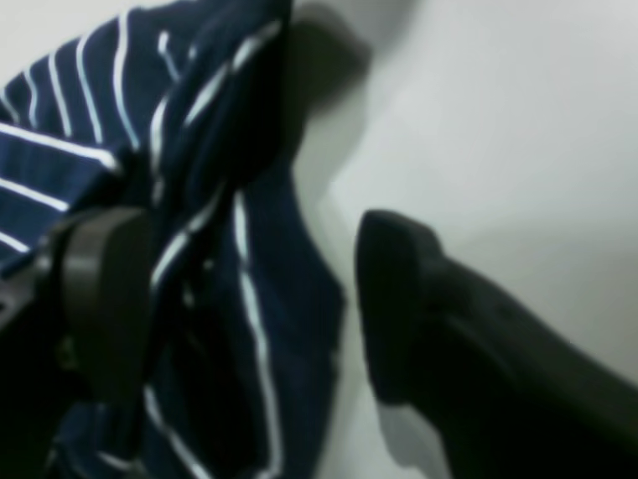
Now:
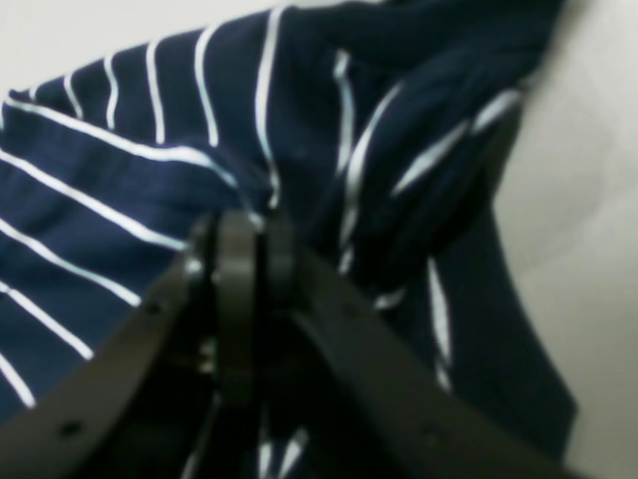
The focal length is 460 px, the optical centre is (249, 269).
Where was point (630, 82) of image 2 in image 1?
out of view
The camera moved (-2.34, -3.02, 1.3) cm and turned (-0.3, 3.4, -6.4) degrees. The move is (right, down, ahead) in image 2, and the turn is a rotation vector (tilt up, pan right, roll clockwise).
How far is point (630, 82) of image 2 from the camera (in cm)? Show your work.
Same point in image 1: out of view, so can't triangulate
Depth by eye ≈ 11.5 cm
